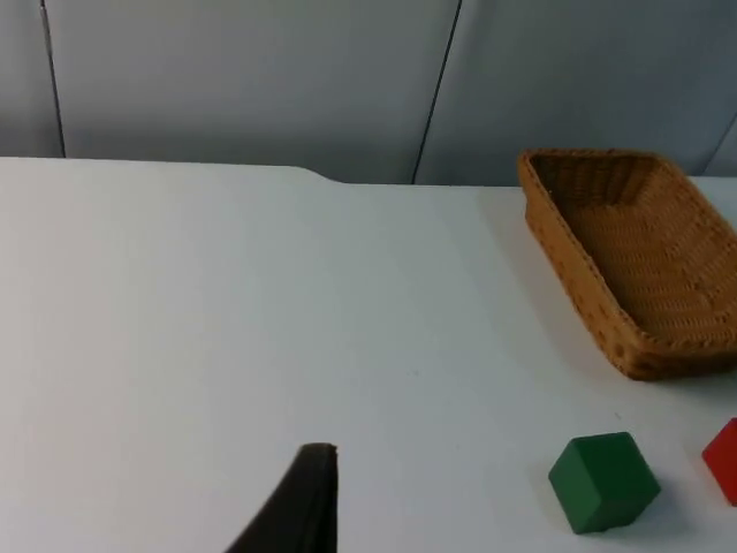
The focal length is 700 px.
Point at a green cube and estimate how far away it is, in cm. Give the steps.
Pixel: (605, 484)
Opposite edges: (583, 437), (623, 525)
Span in pixels = √((623 - 583)² + (525 - 437)²) = 97 px
True span ≈ 7.0 cm
Distance from the camera = focal length · true span / span in pixels = 700 · 7.0 / 97 = 50.5 cm
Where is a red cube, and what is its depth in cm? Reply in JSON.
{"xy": [717, 448], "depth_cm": 57.1}
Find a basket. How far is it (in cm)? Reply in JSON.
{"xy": [640, 252], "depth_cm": 77.7}
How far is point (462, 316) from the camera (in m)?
0.66
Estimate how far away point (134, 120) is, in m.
0.78
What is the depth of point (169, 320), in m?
0.60
